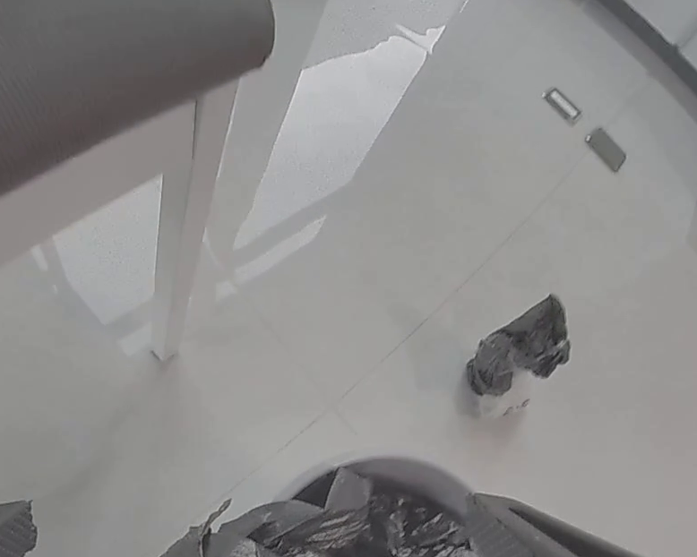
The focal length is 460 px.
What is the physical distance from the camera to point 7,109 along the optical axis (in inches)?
4.24

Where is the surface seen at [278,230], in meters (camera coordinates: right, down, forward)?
(-0.102, -0.071, 0.676)

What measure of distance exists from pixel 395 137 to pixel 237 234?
402 mm

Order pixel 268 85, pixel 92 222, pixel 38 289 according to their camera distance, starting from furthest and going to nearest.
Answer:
1. pixel 268 85
2. pixel 92 222
3. pixel 38 289

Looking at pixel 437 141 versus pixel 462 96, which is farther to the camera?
pixel 462 96

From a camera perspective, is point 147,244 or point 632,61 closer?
point 147,244

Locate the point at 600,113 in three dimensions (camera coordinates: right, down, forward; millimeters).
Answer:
(798, -497, 1358)

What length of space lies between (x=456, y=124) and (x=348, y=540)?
0.893 metres

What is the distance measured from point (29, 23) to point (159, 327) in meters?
0.370

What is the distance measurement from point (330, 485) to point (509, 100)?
43.86 inches

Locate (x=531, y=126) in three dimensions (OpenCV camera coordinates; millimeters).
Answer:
(461, -367, 1118)

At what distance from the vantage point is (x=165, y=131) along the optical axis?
199mm

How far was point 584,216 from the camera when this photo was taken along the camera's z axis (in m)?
1.025

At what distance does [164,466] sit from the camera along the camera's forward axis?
18.33 inches

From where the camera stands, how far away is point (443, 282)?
756 mm

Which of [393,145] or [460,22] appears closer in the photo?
[393,145]

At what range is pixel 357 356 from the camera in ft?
2.068

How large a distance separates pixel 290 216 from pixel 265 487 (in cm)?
38.9

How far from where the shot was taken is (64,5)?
130 millimetres

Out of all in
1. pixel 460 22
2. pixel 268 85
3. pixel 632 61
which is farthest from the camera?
pixel 632 61

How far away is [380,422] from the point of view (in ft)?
1.969

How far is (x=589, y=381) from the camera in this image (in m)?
0.792

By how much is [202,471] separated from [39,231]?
15.44 inches
